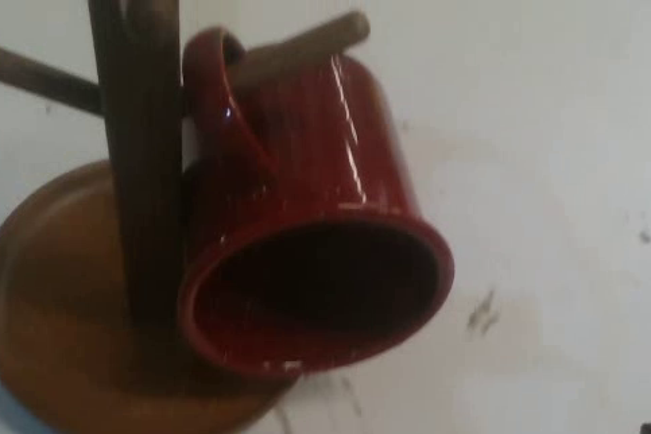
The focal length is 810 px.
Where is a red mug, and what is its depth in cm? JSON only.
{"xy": [320, 268], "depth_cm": 35.1}
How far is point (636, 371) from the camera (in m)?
0.392
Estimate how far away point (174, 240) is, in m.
0.305
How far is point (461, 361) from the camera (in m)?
0.383
